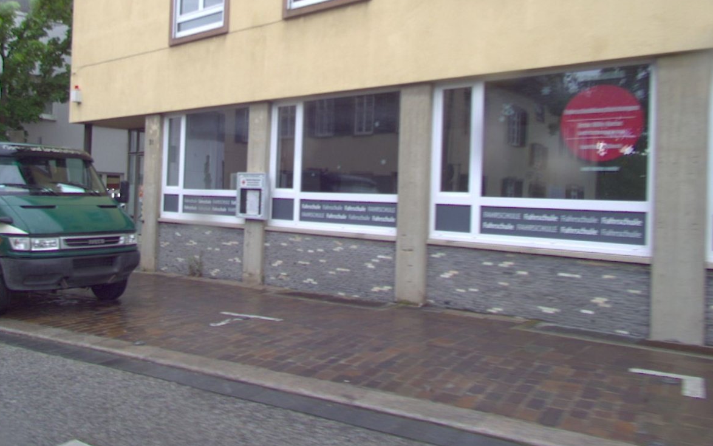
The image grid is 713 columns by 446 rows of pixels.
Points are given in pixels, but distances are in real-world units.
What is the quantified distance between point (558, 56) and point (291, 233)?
4.71 metres

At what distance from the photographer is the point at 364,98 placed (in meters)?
11.0

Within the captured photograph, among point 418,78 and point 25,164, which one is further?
point 25,164

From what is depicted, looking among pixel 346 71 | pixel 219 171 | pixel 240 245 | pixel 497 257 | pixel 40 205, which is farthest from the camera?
pixel 219 171

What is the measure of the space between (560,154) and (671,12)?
7.28m

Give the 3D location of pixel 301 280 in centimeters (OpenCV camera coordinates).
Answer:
(-90, 89, 979)

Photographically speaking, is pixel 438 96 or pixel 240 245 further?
pixel 240 245

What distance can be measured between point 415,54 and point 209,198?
486cm

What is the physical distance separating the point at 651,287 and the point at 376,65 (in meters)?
4.36

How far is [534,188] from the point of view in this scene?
46.6ft

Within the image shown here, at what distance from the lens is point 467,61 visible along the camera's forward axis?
7957 millimetres

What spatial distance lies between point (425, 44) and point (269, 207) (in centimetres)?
373

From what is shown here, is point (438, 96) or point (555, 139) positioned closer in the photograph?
point (438, 96)

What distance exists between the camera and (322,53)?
30.7ft

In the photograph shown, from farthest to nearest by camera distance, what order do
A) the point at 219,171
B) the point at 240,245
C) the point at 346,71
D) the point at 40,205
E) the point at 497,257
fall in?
the point at 219,171 > the point at 240,245 > the point at 346,71 > the point at 497,257 > the point at 40,205

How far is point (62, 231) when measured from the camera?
22.5 ft

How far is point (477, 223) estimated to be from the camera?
8139 mm

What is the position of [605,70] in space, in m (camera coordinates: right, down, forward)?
(3.20, -1.95, 8.39)

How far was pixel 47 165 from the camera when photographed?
8.67 metres

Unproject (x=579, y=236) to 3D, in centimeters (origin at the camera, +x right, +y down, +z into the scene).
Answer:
(251, 13, 744)

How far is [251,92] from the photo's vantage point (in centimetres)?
1021

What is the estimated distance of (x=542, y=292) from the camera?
7.64m

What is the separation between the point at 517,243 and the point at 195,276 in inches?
236
